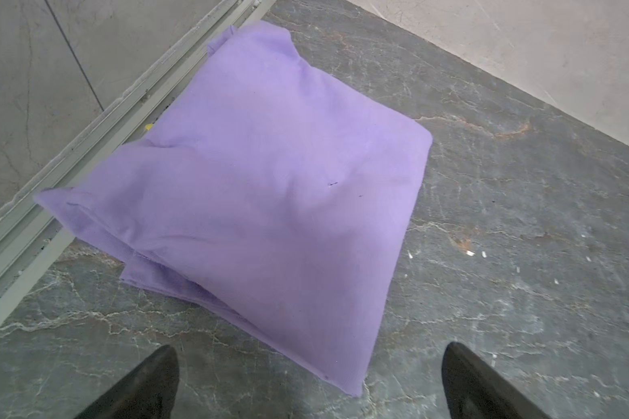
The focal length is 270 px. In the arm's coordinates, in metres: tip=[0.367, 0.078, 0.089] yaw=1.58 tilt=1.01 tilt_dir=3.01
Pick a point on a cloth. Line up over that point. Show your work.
Cloth: at (251, 211)
Where the gripper would land: (279, 373)
Error right in the image ≈ -0.026 m
Error up in the image ≈ 0.088 m
Image right, in the arm's axes = (cos(yaw), sin(yaw)) = (cos(1.58), sin(1.58)) = (-0.009, 1.000)
Image up, in the arm's axes = (-sin(yaw), cos(yaw)) = (-1.000, -0.009)
Move = error right × image right + error up × image up = -0.026 × (-0.009, 1.000) + 0.088 × (-1.000, -0.009) = (-0.088, -0.027) m
Goal = tip + move = (0.367, 0.078) + (-0.088, -0.027) = (0.279, 0.051) m
Length of the move = √((-0.088)² + (-0.027)²) = 0.092 m
Already lined up (within 0.02 m)? 0.092 ≥ 0.02, so no
